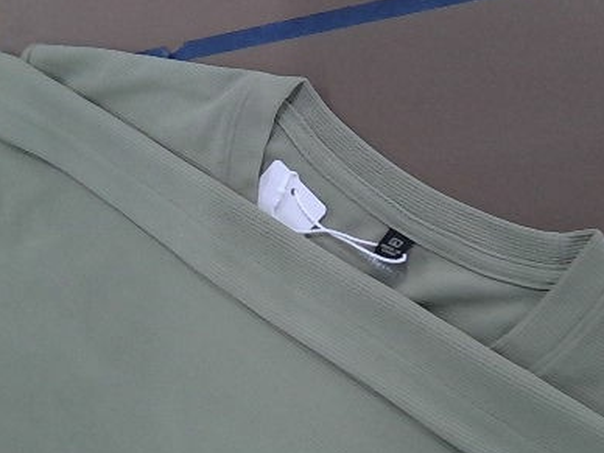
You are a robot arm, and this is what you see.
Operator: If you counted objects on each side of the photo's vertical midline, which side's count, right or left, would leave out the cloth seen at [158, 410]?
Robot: Right
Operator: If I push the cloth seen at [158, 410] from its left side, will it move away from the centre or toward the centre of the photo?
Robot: Toward the centre
